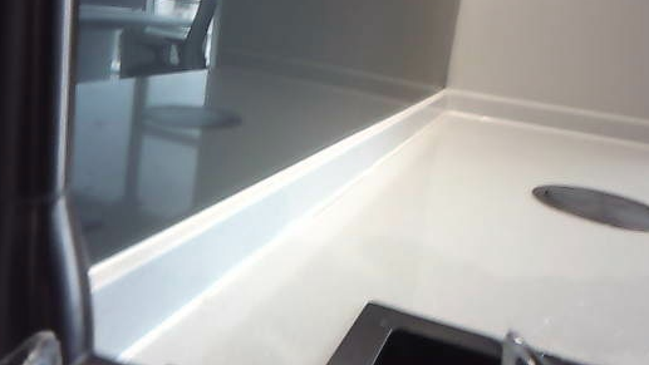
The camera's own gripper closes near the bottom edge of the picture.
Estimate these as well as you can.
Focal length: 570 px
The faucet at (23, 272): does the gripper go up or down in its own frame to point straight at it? Down.
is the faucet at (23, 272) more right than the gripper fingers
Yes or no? No
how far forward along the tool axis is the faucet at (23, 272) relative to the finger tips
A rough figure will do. 56 millimeters forward.
